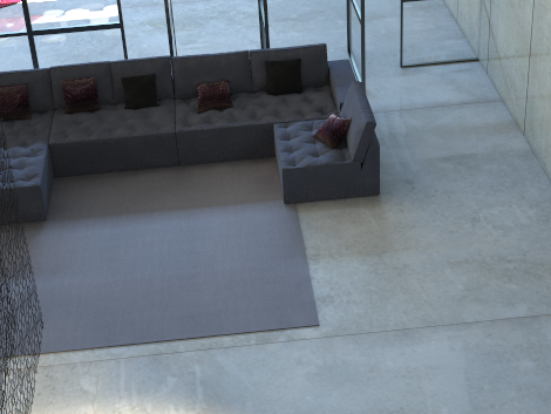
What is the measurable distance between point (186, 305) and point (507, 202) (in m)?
3.27

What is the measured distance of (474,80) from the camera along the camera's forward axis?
1198 cm

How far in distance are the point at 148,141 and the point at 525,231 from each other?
384 centimetres

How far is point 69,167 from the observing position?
35.0 feet

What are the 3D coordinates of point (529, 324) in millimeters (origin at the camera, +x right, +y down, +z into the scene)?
(2072, 940, 8644)

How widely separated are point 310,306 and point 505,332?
63.8 inches

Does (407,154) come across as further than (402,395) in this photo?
Yes

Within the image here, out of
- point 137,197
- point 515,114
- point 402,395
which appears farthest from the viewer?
point 515,114

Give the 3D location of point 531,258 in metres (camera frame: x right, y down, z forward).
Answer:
(2.27, 0.44, 9.32)

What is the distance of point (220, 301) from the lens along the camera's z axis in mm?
9030

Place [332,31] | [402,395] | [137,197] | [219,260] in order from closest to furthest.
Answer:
1. [402,395]
2. [219,260]
3. [137,197]
4. [332,31]

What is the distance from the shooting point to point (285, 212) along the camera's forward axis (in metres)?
10.0

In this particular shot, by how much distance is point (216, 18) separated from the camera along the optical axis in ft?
45.1

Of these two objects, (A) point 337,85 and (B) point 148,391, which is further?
(A) point 337,85

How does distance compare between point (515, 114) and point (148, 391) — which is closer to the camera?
point (148, 391)

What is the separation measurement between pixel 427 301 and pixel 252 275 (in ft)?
5.09

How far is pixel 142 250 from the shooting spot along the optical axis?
31.7 ft

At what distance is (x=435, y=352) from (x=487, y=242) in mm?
1526

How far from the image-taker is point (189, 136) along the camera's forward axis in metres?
10.6

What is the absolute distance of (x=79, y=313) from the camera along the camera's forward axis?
900cm

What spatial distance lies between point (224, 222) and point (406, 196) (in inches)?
70.9

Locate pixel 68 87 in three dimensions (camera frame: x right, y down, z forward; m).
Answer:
(-2.20, -1.27, 10.82)

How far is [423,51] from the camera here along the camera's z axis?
1225 cm
